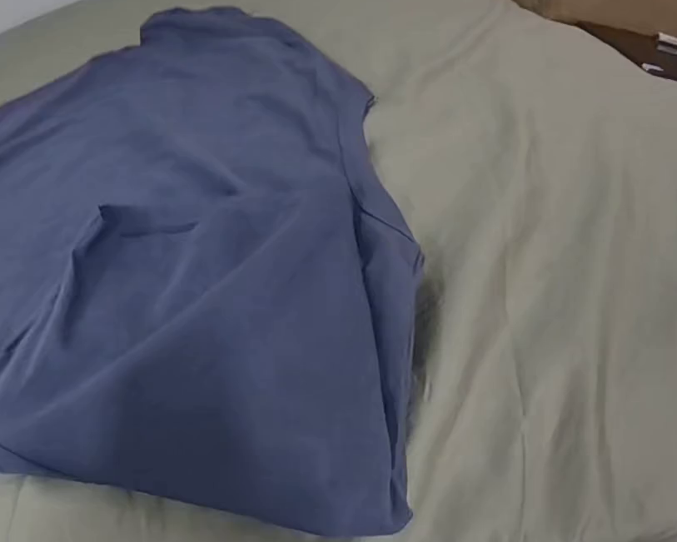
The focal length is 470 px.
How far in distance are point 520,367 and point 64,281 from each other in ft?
0.827

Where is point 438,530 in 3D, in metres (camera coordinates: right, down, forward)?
(0.043, 0.101, 0.168)

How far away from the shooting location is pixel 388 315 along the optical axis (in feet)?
0.732

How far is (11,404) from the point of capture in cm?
19.9

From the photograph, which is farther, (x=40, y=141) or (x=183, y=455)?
(x=40, y=141)

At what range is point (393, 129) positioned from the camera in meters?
0.344

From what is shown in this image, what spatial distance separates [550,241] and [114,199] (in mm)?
281

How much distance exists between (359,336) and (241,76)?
0.313 m

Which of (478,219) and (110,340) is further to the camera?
(478,219)

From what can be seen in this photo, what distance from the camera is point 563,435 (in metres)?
0.191

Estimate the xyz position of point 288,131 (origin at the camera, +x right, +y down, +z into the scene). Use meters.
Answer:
(-0.034, -0.105, 0.348)

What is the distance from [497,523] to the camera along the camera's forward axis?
16.8 centimetres

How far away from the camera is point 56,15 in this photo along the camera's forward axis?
0.839 m

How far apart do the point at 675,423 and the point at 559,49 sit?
0.447 m

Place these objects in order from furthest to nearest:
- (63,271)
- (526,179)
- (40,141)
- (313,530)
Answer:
(40,141)
(526,179)
(63,271)
(313,530)

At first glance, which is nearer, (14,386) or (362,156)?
(14,386)

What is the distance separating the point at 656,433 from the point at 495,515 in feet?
0.317

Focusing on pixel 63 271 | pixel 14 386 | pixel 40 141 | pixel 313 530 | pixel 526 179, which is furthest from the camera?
pixel 40 141

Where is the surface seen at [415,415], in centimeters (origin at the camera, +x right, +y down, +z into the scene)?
(3.5, 6.2, 19.9)

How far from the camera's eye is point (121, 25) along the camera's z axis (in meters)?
0.634

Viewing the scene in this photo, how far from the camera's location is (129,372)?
20.0 cm

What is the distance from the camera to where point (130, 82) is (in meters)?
0.445

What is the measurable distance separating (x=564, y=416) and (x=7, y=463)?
0.890 ft
